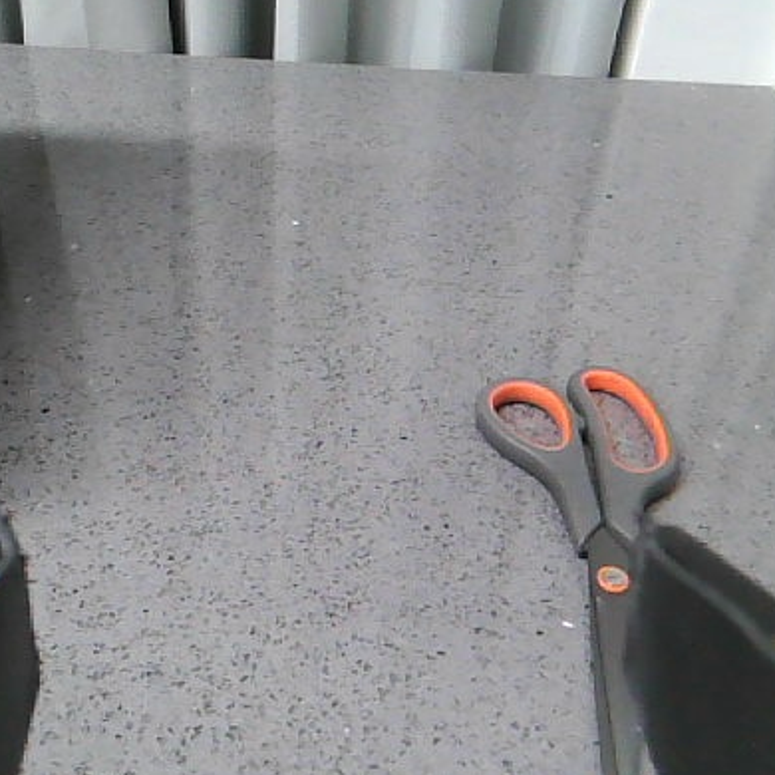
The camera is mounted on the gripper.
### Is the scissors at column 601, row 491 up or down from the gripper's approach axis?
Down

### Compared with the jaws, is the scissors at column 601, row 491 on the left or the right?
Right

